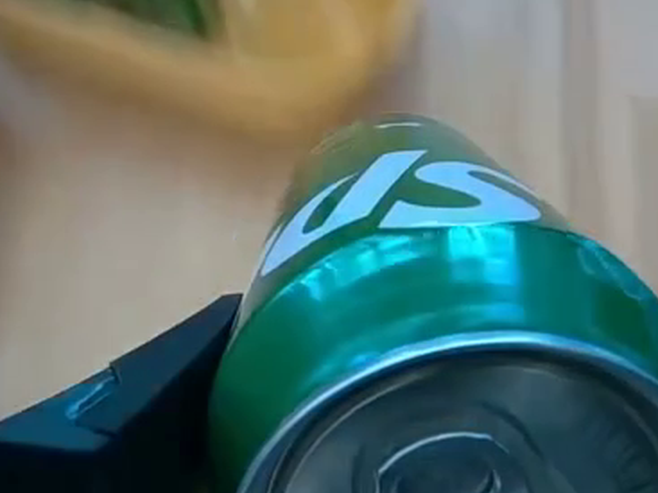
> In this photo, does the point at (x=640, y=135) lie less than 66 cm from the point the shot was taken from? Reply YES or NO.
YES
> is the camera less than 4 cm away from the point at (x=571, y=400)
Reply YES or NO.
NO
> What is the depth value of the point at (x=320, y=450)? No need to be exact.
8 cm
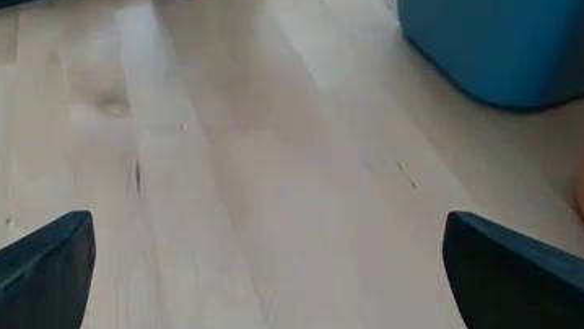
> In this photo, does the point at (x=518, y=49) lie less than 10 cm from the point the shot was taken from? Reply YES or NO.
NO
> is the camera less than 70 cm away from the point at (x=303, y=269)
Reply YES or NO.
YES
> What is the depth value of the point at (x=34, y=59)? No need to be exact.
45 cm
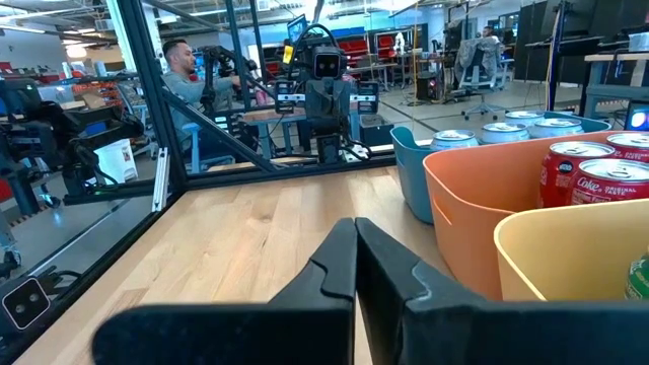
> In this photo, does the point at (x=342, y=17) lie less than 1000 cm from the point the shot was taken from? Reply YES or NO.
YES
> is the camera less than 720 cm away from the point at (x=624, y=43)
Reply YES or NO.
YES
> What is the depth value of the point at (x=606, y=17)? No need to be exact.
366 cm
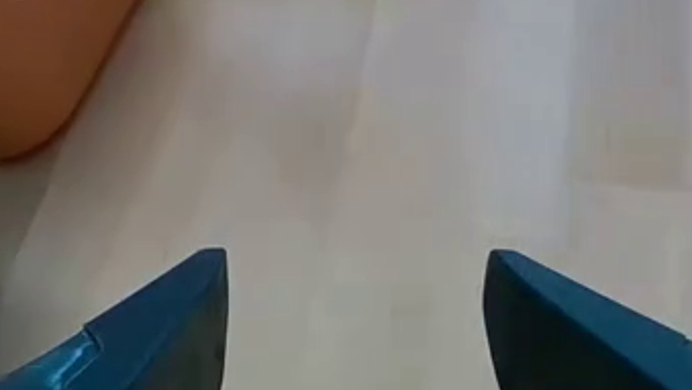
> In this photo, does the point at (x=472, y=103) lie less than 54 cm from the point the shot was taken from? Reply YES or NO.
YES
> is the camera less than 20 cm away from the point at (x=368, y=358)
Reply YES or NO.
NO
> What is the depth value of the point at (x=368, y=139)? No need to be exact.
30 cm
